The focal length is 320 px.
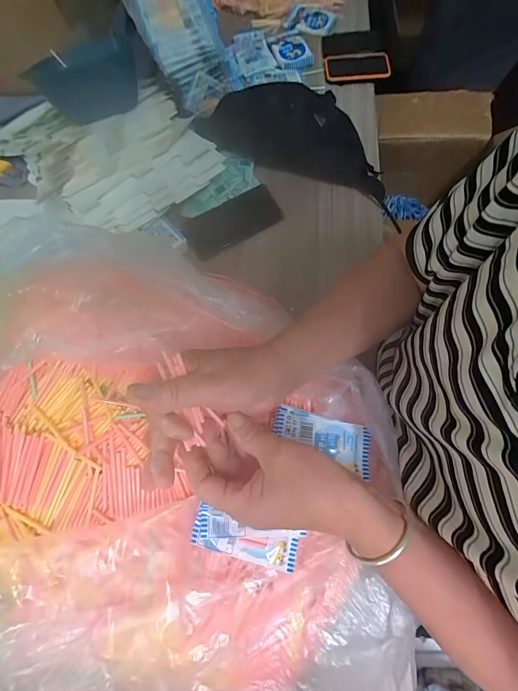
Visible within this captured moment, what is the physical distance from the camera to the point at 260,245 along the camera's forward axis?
0.57m

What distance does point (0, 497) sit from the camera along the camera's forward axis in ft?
0.94

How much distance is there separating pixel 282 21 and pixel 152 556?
1004 millimetres

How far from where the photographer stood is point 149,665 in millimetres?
237

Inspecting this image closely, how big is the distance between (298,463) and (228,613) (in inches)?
6.62

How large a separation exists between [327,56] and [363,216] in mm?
391

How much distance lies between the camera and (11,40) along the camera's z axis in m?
0.61

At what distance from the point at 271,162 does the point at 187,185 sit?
159mm

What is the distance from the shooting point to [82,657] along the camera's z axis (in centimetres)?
22.6

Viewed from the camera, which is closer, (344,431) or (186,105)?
(344,431)

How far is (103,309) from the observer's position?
322 millimetres

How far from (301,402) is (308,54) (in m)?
0.72

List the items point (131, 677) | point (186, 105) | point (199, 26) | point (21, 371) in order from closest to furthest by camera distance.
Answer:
point (131, 677) → point (21, 371) → point (199, 26) → point (186, 105)

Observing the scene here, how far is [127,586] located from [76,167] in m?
0.57

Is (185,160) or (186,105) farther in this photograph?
(186,105)

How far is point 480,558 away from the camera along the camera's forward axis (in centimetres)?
20.6

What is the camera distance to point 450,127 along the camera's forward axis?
2.325 ft

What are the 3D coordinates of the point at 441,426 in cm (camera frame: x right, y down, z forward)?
(13.9, 6.2, 24.4)

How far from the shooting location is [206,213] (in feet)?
1.82

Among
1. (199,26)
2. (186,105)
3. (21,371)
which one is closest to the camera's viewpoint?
(21,371)

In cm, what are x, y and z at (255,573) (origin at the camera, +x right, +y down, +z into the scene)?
(-0.3, 21.7, 30.3)

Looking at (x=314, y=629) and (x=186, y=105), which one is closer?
(x=314, y=629)

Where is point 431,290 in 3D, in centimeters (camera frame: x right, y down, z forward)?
(16.6, -5.2, 30.7)
